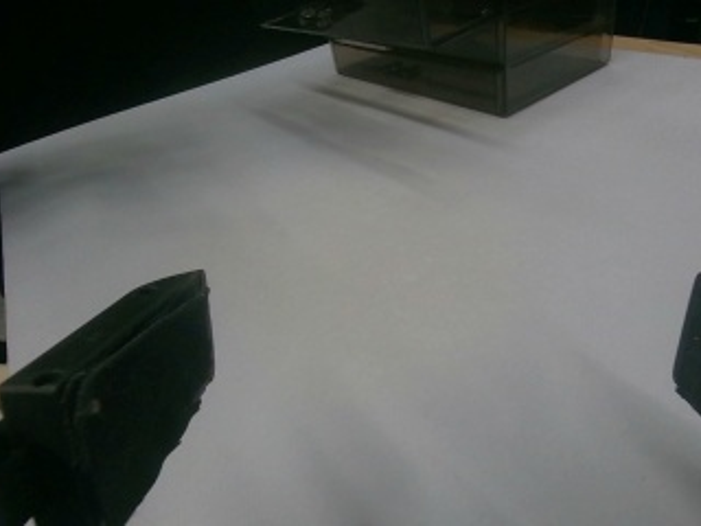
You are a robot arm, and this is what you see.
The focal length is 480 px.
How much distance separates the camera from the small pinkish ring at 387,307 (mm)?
There isn't a small pinkish ring in this view.
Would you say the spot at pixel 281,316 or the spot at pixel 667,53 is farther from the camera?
the spot at pixel 667,53
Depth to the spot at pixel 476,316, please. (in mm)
roughly 196 mm
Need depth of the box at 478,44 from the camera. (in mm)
roughly 326 mm
